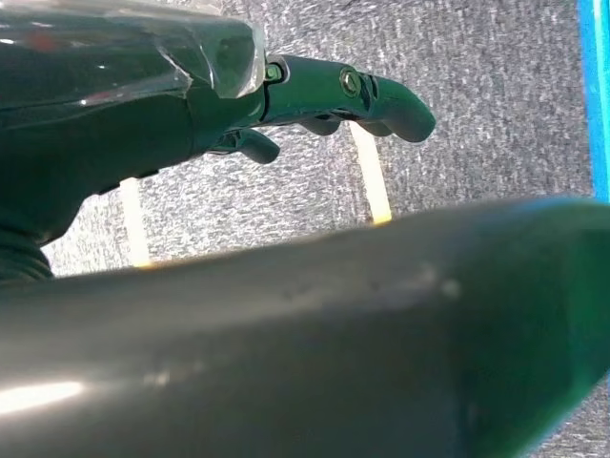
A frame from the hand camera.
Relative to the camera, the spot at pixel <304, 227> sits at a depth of 65.0 cm.
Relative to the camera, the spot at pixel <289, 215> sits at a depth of 65.3 cm.
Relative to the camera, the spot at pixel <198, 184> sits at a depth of 69.8 cm.
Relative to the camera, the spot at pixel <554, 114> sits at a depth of 49.5 cm.
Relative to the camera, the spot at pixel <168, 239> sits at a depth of 74.5 cm.
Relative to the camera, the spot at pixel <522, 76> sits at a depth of 49.8 cm.
